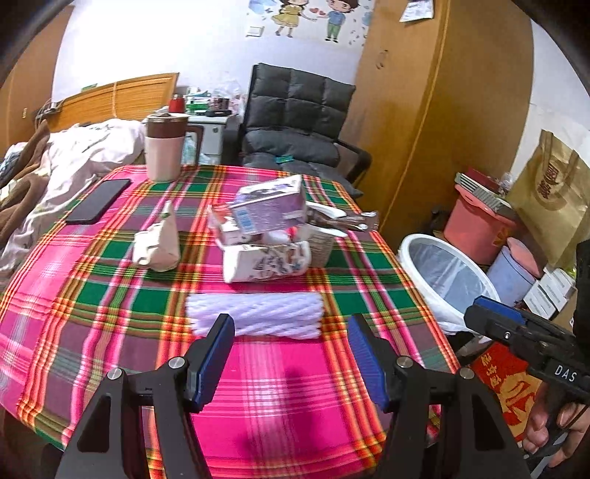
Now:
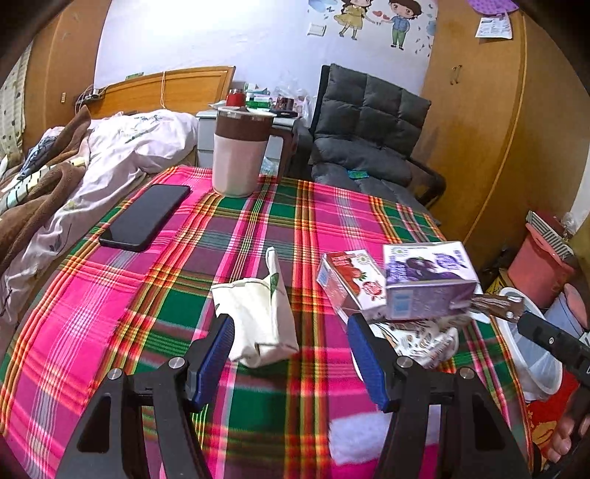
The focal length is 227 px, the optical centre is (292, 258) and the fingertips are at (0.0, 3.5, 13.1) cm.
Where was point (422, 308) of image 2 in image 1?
[262, 222]
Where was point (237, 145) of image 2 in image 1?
[161, 143]
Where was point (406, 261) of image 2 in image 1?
[250, 192]
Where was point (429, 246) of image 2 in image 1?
[271, 182]
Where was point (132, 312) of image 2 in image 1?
[85, 255]
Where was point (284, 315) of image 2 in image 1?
[168, 233]
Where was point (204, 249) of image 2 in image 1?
[135, 216]
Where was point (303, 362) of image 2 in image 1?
[187, 273]
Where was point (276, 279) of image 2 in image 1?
[166, 215]
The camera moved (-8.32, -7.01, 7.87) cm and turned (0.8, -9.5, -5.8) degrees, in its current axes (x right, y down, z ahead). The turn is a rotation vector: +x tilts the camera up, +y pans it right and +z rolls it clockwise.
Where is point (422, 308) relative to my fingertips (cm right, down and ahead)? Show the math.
Match in image 1: (262, 222)
Lens distortion: too large to triangulate
Depth ~ 14.1 cm
Right of the camera ~ 9.3 cm
Down from the camera ~ 3.6 cm
From the fingertips = (right, down, depth) - fingertips = (9.3, 3.6, 14.1) - (0.0, 3.5, 13.1) = (9.3, 0.1, 1.0) cm
Would the fingertips close on that exact spot? no
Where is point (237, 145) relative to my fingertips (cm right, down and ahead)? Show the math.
Match in image 1: (161, 143)
Lens distortion: too large to triangulate
Depth ~ 27.9 cm
Right of the camera ~ -7.6 cm
Down from the camera ~ -15.6 cm
From the fingertips = (right, down, depth) - fingertips = (-7.6, -15.6, 27.9) - (0.0, 3.5, 13.1) = (-7.6, -19.1, 14.8) cm
Would the fingertips close on that exact spot? no
